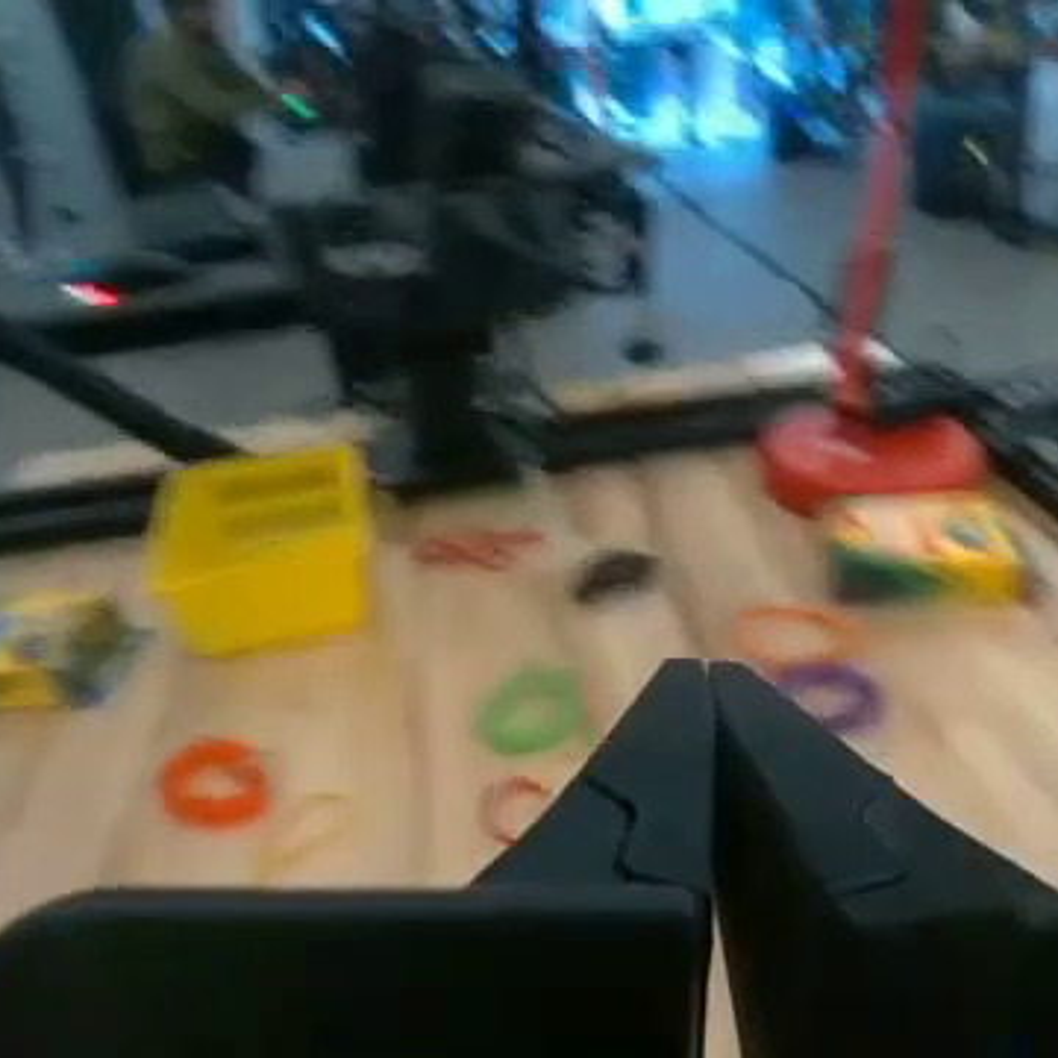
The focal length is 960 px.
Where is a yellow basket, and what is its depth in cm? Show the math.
Pixel: (271, 586)
Endpoints: (149, 566), (371, 540)
Size in the image = √((371 - 149)² + (566 - 540)²) = 224 px
Actual size ≈ 12.1 cm
Distance from the camera = focal length · actual size / size in the image = 960 · 12.1 / 224 = 51.9 cm
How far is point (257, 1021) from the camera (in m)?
0.034
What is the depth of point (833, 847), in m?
0.064
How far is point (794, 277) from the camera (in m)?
3.389
